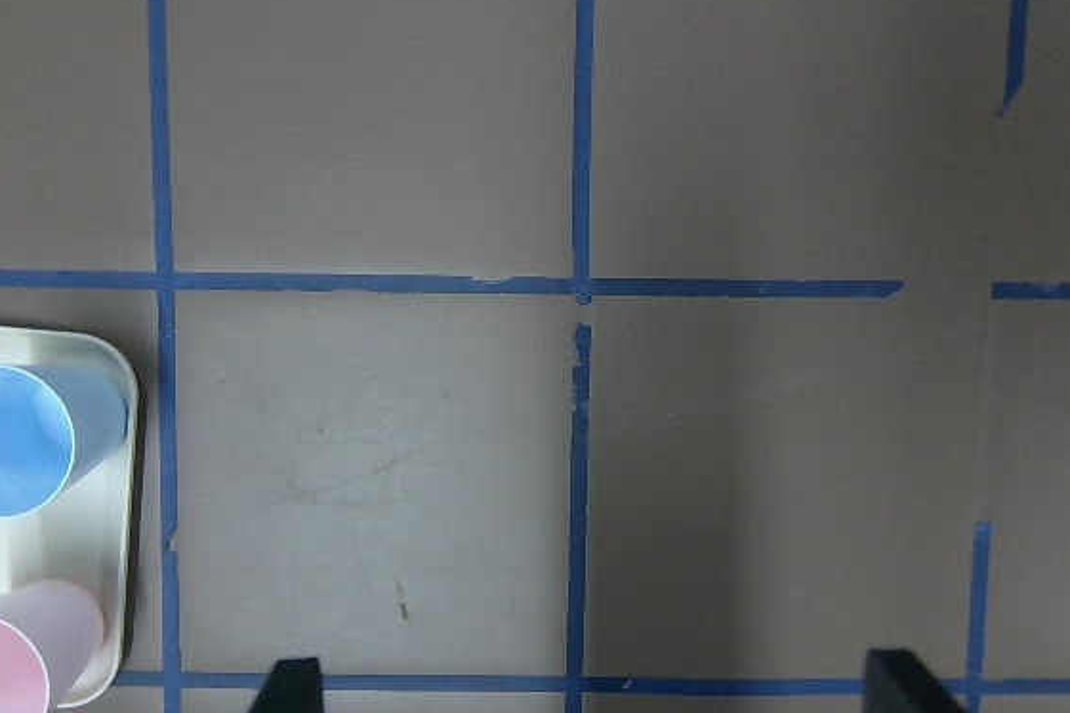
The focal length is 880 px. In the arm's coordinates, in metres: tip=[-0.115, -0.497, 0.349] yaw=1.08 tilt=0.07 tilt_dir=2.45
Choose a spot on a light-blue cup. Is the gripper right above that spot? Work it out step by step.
Light-blue cup: at (12, 433)
Where the gripper would land: (539, 424)
Error right in the picture ≈ -0.292 m
Error up in the picture ≈ 0.006 m
Picture right, in the arm's axes = (cos(yaw), sin(yaw)) = (cos(1.08), sin(1.08)) = (0.471, 0.882)
Picture up, in the arm's axes = (-sin(yaw), cos(yaw)) = (-0.882, 0.471)
Move = error right * picture right + error up * picture up = -0.292 * (0.471, 0.882) + 0.006 * (-0.882, 0.471) = (-0.143, -0.255) m
Goal = tip + move = (-0.115, -0.497) + (-0.143, -0.255) = (-0.258, -0.752) m
Length of the move = sqrt((-0.143)^2 + (-0.255)^2) = 0.292 m
Lined up (within 0.02 m)? 0.292 >= 0.02, so no
